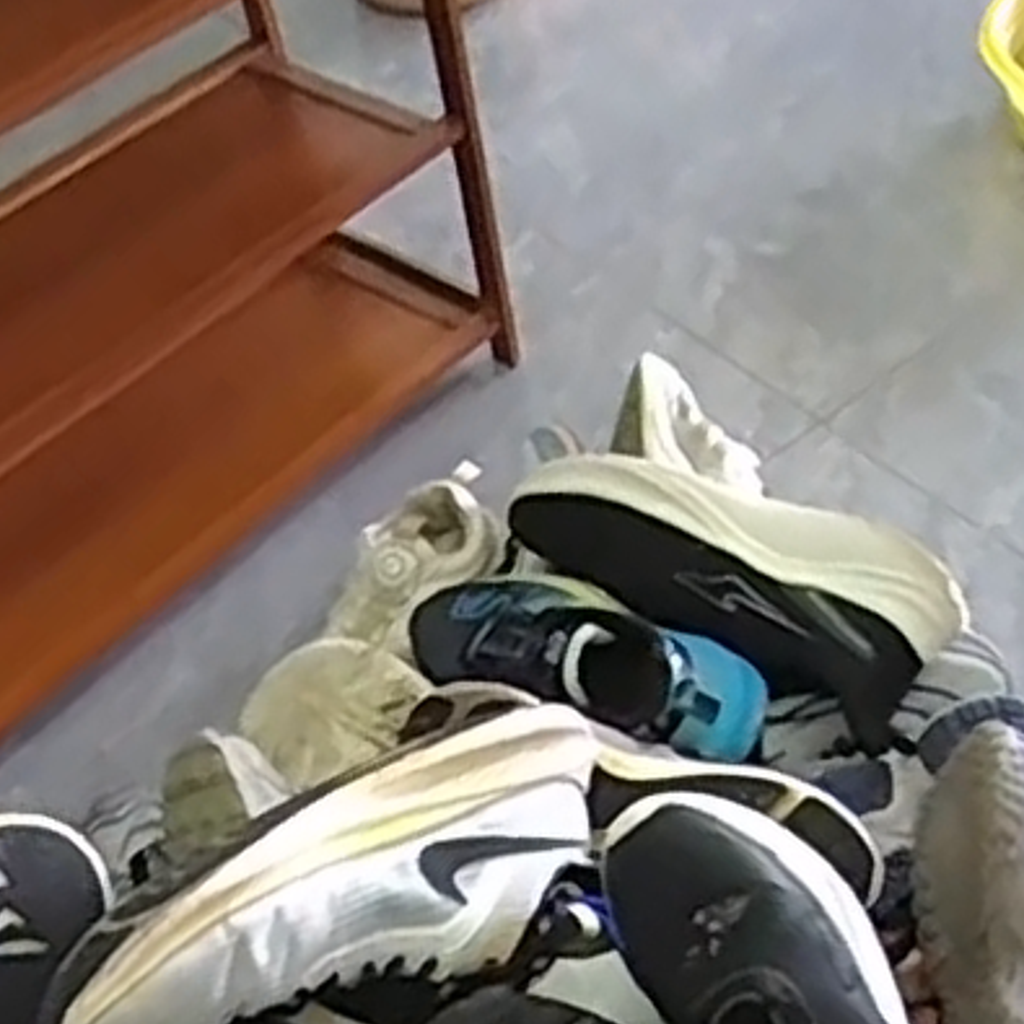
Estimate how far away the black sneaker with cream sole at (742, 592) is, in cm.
93.4
